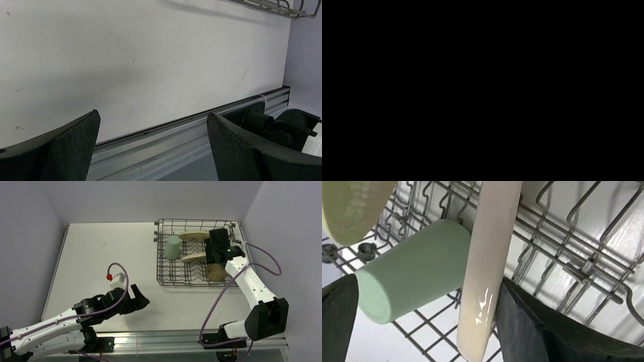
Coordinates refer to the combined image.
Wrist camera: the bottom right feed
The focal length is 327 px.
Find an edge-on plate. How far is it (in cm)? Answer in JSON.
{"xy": [500, 213], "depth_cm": 12.6}
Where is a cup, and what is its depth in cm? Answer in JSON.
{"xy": [413, 270], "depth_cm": 32.5}
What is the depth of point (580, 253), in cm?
30.2
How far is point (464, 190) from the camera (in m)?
0.37
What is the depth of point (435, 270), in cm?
33.8
